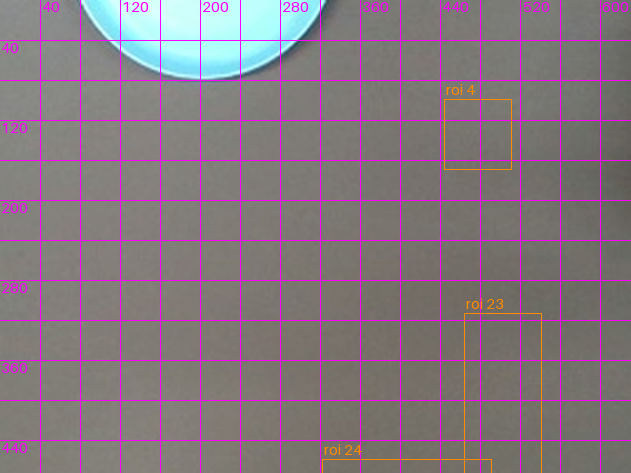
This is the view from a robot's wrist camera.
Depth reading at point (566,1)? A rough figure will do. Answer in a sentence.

The depth of point (566,1) is 0.62 m.

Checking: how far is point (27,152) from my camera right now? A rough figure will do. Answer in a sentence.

The distance between the lens and point (27,152) is 0.64 m.

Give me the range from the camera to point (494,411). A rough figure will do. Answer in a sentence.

By my estimate, point (494,411) is 0.69 m from the camera.

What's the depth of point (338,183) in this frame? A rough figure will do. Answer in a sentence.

The distance from the camera to point (338,183) comes out to 0.65 m.

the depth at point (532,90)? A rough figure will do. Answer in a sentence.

Seen from the camera, point (532,90) lies at a depth of 0.64 m.

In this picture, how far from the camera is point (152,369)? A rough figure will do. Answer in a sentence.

Point (152,369) is at a depth of 0.68 m.

